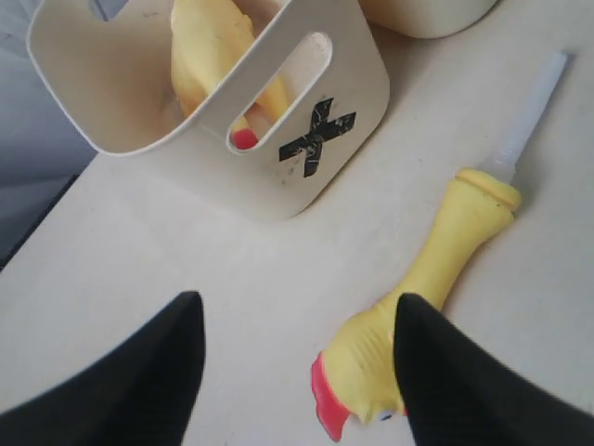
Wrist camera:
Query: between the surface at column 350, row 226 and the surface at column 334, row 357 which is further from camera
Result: The surface at column 350, row 226, it's more distant.
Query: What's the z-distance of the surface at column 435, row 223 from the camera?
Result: The surface at column 435, row 223 sits about 266 mm away.
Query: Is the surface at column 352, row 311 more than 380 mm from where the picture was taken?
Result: Nope
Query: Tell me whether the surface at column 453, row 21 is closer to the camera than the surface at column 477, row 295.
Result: Nope
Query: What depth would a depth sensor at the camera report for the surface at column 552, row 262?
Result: Approximately 256 mm.
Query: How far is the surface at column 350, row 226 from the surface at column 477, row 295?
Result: ~95 mm
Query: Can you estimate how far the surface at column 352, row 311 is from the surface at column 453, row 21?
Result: Best guess: 214 mm.
